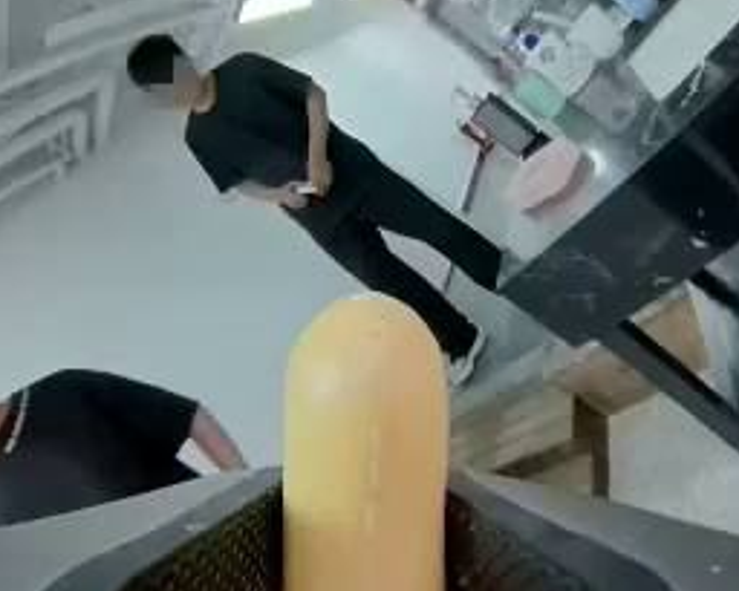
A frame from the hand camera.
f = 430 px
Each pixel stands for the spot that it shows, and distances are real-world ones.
[INFO] pixel (189,209) / pixel (15,59) distance: 1.14 metres
[INFO] range to pixel (189,209): 2.23 metres
[INFO] distance between pixel (238,12) and pixel (313,255): 1.83 metres
